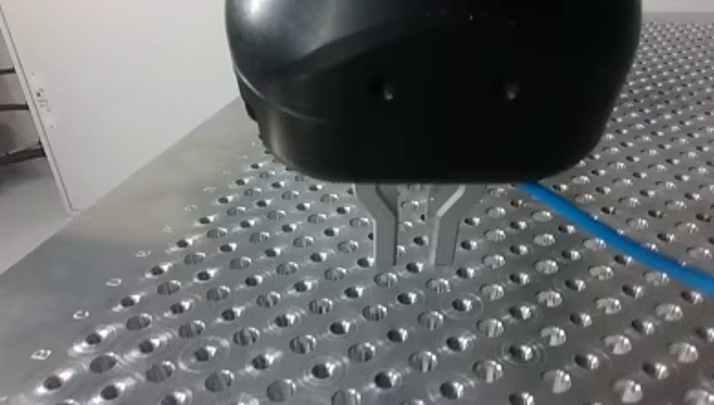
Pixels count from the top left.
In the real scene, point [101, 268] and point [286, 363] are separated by 10 cm, point to point.
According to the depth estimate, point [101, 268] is 23 cm from the camera.
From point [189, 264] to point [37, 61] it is 147 cm.
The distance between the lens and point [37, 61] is 144 cm.
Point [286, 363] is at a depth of 18 cm.
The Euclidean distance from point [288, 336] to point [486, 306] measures 7 cm.
